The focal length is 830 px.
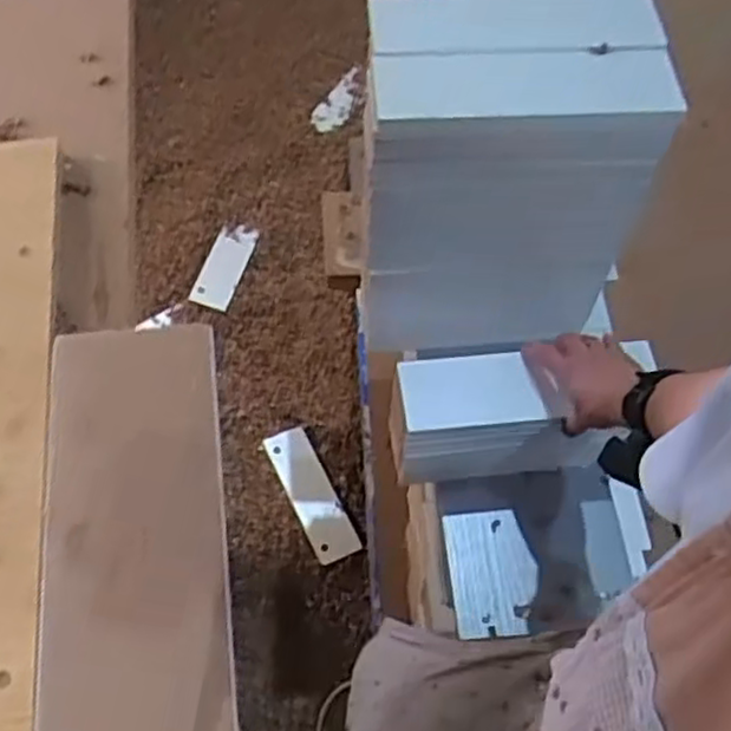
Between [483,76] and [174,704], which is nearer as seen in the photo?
[174,704]

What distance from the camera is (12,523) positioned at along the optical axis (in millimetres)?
450

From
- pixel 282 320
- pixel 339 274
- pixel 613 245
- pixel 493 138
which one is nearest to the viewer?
pixel 493 138

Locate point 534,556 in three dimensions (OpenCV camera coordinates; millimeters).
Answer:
(188, 213, 923)

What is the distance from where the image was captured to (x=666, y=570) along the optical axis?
298 millimetres

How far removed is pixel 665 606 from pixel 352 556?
1.327m

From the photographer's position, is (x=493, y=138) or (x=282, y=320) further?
(x=282, y=320)

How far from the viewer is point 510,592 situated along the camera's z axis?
35.92 inches

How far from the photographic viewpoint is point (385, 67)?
785 millimetres

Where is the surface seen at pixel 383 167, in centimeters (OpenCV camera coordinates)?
(1.6, -18.6, 78.6)

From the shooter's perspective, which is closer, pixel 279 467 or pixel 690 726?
pixel 690 726

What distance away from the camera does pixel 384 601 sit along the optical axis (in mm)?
1428

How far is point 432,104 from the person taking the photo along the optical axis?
0.809 m

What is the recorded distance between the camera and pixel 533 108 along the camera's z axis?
81.7 centimetres

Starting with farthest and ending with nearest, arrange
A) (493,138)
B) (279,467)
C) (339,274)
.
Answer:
(279,467) > (339,274) > (493,138)

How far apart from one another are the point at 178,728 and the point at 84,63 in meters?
0.506

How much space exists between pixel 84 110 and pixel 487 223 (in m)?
0.423

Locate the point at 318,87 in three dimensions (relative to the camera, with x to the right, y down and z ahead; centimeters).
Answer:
(-13.3, -77.8, 236.0)

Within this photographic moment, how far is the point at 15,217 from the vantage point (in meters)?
0.559

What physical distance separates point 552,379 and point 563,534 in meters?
0.206

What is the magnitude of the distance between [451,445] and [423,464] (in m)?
0.050

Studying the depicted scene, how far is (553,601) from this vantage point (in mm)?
924

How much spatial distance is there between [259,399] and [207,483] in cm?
128.6
